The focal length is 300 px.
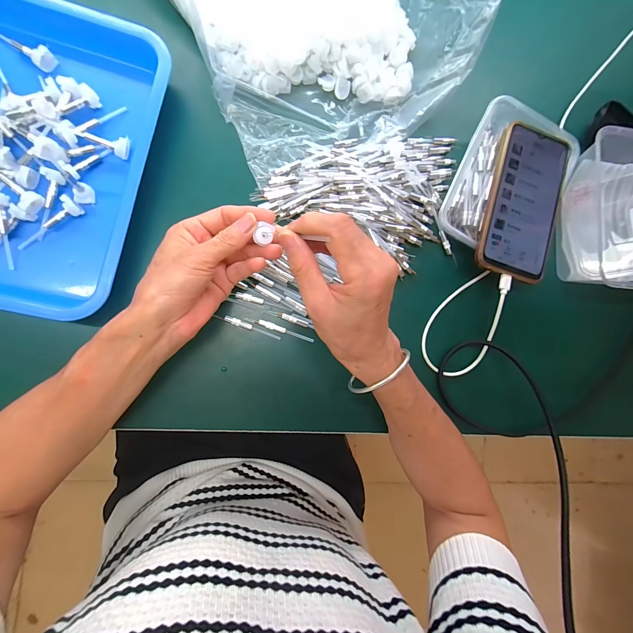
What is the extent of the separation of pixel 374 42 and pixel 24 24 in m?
0.344

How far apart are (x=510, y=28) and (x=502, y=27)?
0.043 feet

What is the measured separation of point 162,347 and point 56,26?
32.8 centimetres

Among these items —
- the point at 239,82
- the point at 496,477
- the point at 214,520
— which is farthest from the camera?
the point at 496,477

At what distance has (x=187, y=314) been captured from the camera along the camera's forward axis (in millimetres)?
235

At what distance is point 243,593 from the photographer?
0.725 feet

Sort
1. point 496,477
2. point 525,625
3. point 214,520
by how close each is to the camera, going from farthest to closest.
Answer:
1. point 496,477
2. point 214,520
3. point 525,625

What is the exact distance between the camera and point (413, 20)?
34.5 cm

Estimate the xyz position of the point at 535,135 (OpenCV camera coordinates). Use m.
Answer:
(0.241, -0.199, 0.328)

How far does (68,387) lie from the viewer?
225 millimetres

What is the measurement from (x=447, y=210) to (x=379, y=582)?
371 millimetres

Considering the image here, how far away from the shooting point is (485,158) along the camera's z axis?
0.333 meters

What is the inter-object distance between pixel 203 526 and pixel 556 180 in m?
0.503

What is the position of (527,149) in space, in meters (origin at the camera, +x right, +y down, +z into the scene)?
(0.230, -0.182, 0.325)

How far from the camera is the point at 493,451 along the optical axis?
1.191 metres

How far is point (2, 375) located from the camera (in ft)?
1.153

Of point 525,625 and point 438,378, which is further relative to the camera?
point 438,378

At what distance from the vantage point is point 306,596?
23.0 centimetres

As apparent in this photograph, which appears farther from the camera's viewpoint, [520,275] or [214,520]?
[520,275]

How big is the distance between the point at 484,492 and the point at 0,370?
1.801ft

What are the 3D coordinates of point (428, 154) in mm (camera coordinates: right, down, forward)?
(129, -186, 343)

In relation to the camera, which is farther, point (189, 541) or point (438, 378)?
point (438, 378)

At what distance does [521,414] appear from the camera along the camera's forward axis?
1.203ft
